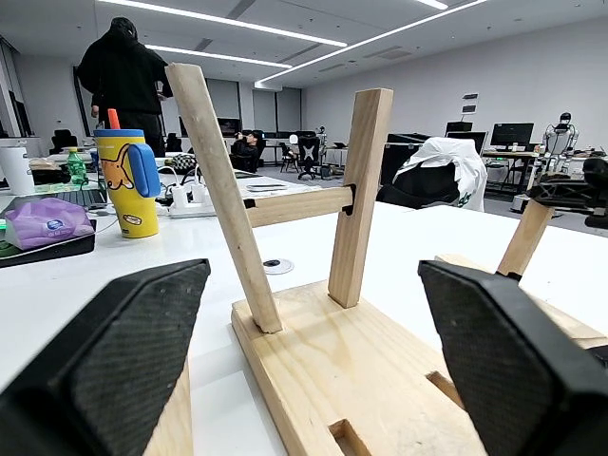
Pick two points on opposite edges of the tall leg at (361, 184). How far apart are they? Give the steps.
Real size ≈ 20.4 cm
Edges: (343, 306), (375, 90)
Apparent size = √((375 - 343)² + (306 - 90)²) = 218 px
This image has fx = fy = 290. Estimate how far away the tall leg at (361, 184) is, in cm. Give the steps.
Depth = focal length × real size / apparent size = 290 × 20.4 / 218 = 27.1 cm
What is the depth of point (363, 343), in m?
0.243
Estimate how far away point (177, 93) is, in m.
0.185
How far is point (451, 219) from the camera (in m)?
0.719
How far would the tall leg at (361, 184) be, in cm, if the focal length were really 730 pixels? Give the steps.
Depth = focal length × real size / apparent size = 730 × 20.4 / 218 = 68.3 cm
